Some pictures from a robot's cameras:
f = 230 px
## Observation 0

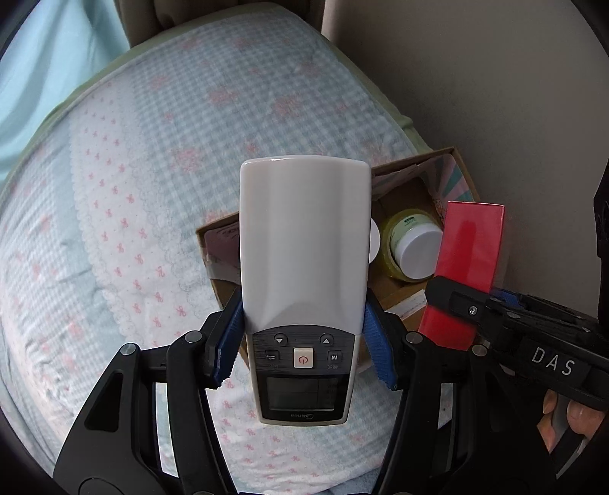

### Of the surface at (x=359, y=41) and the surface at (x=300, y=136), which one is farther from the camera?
The surface at (x=359, y=41) is farther.

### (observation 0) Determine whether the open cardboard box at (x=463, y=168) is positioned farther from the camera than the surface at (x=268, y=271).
yes

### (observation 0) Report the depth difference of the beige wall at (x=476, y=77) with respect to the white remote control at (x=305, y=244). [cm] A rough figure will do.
It's 19 cm farther away.

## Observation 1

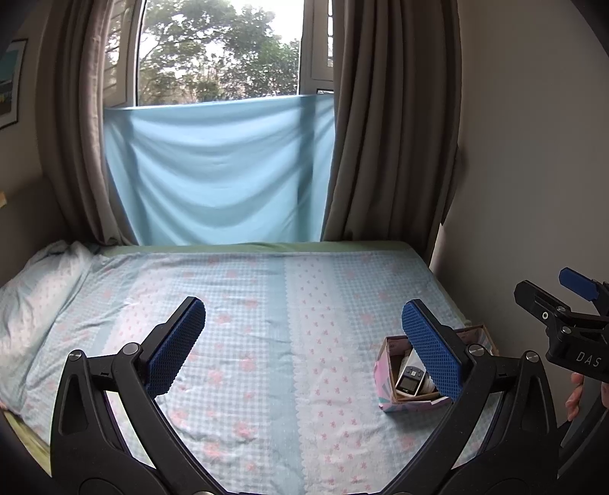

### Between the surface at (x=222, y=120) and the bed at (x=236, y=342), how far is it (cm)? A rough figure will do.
Close to 91 cm.

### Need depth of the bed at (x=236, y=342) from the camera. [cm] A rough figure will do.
Somewhere near 59 cm.

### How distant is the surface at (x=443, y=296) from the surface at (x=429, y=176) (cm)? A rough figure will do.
It comes to 52 cm.

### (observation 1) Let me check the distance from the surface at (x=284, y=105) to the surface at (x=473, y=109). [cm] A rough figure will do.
About 83 cm.

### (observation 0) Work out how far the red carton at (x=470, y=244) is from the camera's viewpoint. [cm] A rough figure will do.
It's roughly 11 cm from the lens.

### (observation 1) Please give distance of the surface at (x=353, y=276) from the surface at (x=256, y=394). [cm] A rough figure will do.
approx 53 cm

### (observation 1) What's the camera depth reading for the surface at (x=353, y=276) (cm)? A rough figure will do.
Approximately 84 cm.

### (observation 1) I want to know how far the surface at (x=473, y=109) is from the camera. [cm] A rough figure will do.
68 cm, roughly.

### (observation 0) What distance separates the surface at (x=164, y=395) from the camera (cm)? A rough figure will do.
The camera is 25 cm from the surface at (x=164, y=395).

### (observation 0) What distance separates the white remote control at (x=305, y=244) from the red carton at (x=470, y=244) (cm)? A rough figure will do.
About 10 cm.

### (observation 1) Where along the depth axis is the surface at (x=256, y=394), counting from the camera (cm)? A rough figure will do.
Its depth is about 46 cm.

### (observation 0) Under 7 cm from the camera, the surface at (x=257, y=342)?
no

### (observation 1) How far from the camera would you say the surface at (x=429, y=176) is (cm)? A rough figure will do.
Roughly 92 cm from the viewpoint.

